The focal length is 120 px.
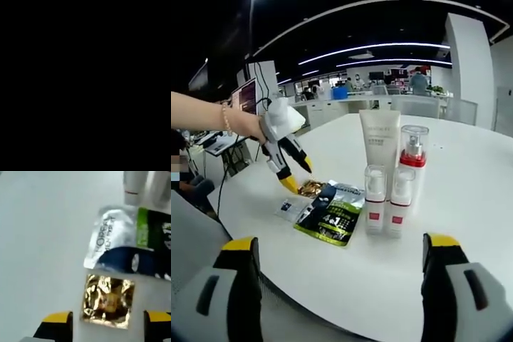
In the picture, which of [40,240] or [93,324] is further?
[40,240]

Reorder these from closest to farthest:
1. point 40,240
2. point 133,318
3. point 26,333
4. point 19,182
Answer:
point 133,318 < point 26,333 < point 40,240 < point 19,182

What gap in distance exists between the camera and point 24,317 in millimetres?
156

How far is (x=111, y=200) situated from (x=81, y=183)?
9.5 centimetres

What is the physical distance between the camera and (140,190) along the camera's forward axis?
15.1 cm

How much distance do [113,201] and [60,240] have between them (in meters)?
0.117

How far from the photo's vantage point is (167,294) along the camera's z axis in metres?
0.125

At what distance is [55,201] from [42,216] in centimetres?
4.4

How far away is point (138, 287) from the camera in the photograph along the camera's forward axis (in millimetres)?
138

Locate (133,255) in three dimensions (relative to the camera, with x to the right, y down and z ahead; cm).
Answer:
(6.4, -0.2, 15.0)

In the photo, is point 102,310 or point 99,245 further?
point 99,245

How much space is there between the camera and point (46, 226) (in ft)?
0.676

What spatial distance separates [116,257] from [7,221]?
28.0 centimetres

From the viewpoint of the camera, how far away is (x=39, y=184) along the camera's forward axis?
27.9 cm

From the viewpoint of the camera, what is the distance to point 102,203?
0.649ft

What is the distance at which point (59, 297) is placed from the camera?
0.156 m

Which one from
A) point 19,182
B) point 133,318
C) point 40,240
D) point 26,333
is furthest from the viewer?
point 19,182

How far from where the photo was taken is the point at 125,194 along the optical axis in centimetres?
16.7

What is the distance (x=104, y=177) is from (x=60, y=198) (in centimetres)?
11.1

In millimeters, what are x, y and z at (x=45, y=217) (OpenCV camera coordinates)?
(-80, -76, 216)

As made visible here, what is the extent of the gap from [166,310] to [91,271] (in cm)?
11.8

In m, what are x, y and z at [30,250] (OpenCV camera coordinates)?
(-0.098, -0.010, 0.195)

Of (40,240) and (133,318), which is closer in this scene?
(133,318)
